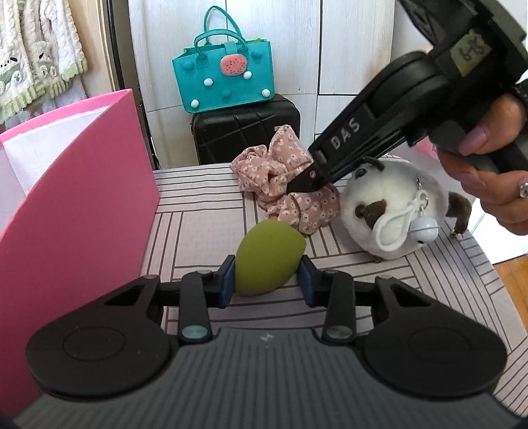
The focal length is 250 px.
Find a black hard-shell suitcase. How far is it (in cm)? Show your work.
Location: (244, 135)
Opposite edges: (194, 142), (300, 116)
Apparent span = sqrt((300 - 194)^2 + (142 - 116)^2) = 109 px
Real span: about 35.4 cm
Distance = focal length * real span / apparent span = 250 * 35.4 / 109 = 81.2 cm
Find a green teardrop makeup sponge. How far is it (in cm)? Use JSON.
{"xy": [264, 260], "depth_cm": 14.1}
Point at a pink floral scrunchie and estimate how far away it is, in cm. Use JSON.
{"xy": [280, 178], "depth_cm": 19.7}
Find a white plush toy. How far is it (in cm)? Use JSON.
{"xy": [392, 205], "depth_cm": 13.8}
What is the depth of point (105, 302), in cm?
6.7
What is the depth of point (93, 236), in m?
0.107
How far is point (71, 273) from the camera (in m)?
0.083
